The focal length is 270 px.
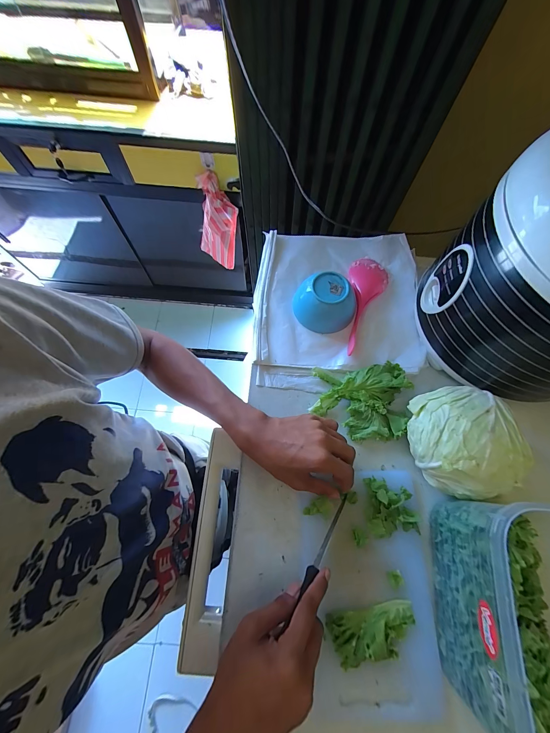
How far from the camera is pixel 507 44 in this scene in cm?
34.2

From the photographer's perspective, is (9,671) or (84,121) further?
(84,121)

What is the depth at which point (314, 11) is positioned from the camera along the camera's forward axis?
11.88 inches

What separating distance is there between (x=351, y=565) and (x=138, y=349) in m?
0.366

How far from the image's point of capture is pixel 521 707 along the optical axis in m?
0.217

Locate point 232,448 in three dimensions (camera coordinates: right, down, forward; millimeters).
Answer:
(-61, 118, 388)

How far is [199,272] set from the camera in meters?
1.746

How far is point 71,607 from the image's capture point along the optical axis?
0.180 m

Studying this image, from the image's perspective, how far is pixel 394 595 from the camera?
310 mm

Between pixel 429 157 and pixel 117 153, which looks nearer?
pixel 429 157

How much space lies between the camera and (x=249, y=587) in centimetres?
32.1

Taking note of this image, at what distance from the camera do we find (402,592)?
1.016 ft

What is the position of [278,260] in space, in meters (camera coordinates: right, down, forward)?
(0.007, -0.184, 0.471)

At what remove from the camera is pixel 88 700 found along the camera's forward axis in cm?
105.5

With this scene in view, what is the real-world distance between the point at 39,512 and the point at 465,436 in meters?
0.388

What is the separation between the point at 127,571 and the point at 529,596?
1.315 ft

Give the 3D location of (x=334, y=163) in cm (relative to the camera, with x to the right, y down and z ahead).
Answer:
(10.8, -36.8, 49.0)

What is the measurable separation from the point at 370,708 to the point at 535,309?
44.7cm

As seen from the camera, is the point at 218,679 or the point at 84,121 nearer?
the point at 218,679

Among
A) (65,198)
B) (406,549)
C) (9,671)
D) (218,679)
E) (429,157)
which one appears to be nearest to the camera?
(9,671)

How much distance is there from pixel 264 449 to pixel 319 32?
1.650 ft

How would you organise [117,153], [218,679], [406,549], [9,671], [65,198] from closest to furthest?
[9,671] → [218,679] → [406,549] → [117,153] → [65,198]

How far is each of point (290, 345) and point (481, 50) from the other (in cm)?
44.7
